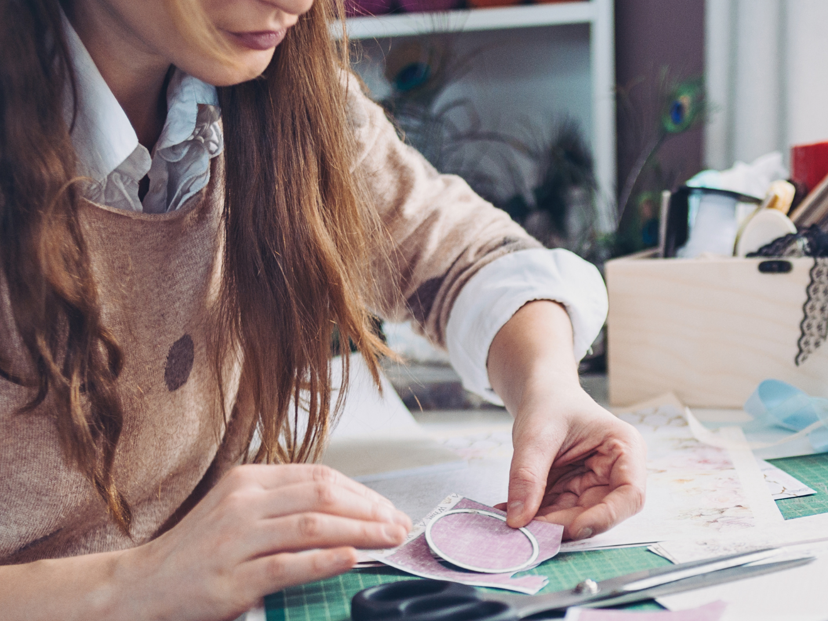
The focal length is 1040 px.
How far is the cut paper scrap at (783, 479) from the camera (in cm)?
74.7
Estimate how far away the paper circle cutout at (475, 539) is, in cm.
66.5
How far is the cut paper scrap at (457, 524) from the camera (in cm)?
65.0
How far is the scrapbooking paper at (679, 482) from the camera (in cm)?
77.7
